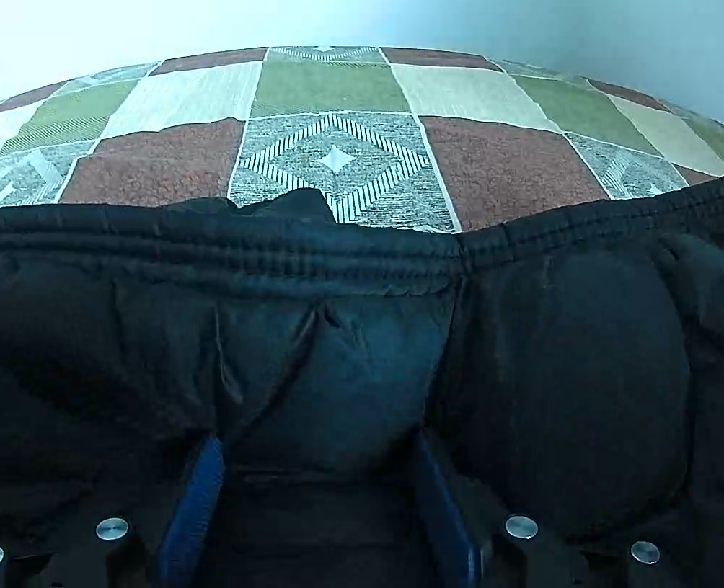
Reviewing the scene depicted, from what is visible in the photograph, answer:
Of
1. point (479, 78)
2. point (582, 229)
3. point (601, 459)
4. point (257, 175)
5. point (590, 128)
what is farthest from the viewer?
point (479, 78)

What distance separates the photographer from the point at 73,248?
0.384ft

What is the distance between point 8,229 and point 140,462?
9.4 centimetres

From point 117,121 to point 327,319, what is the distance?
10.97 inches

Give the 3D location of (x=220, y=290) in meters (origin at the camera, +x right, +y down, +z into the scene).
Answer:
(-0.040, -0.001, 0.121)

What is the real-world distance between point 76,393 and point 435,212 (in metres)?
0.168

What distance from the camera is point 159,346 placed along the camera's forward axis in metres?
0.111

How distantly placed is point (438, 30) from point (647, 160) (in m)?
0.251

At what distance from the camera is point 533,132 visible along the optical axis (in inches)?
11.41

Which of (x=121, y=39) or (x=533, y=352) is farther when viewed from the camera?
(x=121, y=39)

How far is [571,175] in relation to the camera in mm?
252

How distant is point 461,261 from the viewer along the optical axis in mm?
141

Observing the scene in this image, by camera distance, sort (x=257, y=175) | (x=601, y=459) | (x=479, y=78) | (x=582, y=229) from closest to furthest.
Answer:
1. (x=601, y=459)
2. (x=582, y=229)
3. (x=257, y=175)
4. (x=479, y=78)

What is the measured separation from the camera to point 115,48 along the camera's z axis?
1.301 feet

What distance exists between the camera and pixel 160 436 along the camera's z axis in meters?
0.103

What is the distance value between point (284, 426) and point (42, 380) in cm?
7.0

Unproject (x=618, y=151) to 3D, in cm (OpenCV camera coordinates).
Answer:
(20.2, -11.4, 29.2)

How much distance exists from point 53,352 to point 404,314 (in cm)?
10.0

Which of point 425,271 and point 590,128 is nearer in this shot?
point 425,271

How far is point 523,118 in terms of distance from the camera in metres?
0.308

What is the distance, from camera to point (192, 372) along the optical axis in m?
0.111

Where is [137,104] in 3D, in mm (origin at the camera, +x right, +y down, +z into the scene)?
(-180, -162, 308)

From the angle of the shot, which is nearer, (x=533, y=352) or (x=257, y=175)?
(x=533, y=352)
